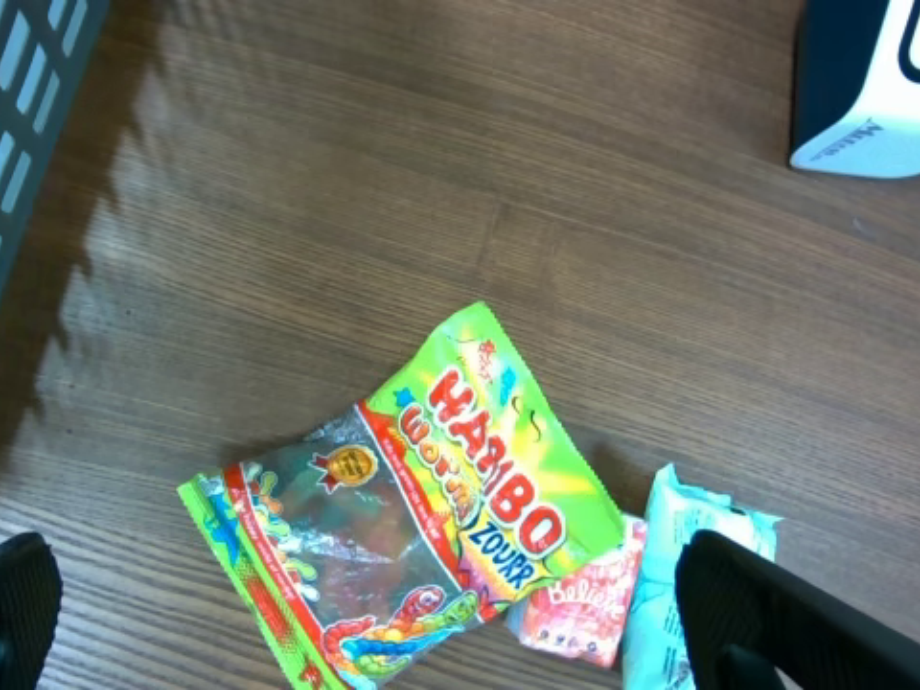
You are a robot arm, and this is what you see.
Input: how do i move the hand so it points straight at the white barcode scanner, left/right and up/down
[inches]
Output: Right 10.2 inches / up 1.6 inches.
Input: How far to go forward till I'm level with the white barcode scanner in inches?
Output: 10.1 inches.
